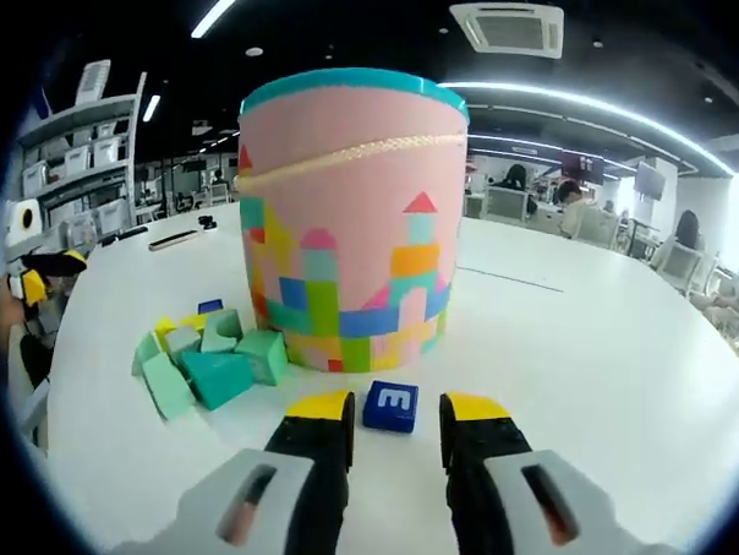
the point at (291, 369) depth estimate: 182 mm
spatial distance the point at (327, 99) to the point at (291, 369): 182 mm
lens-to-point at (306, 142) distance: 123 mm
